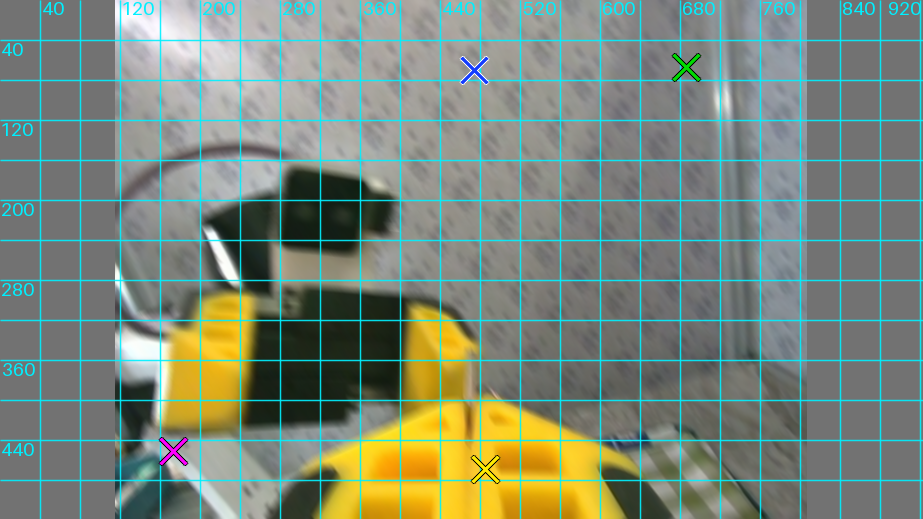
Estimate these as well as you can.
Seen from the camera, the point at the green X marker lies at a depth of 27 inches.
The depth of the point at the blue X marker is 26 inches.
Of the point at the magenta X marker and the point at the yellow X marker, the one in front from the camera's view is the point at the yellow X marker.
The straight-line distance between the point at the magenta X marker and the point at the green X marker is 35 inches.
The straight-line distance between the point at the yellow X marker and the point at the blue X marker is 27 inches.
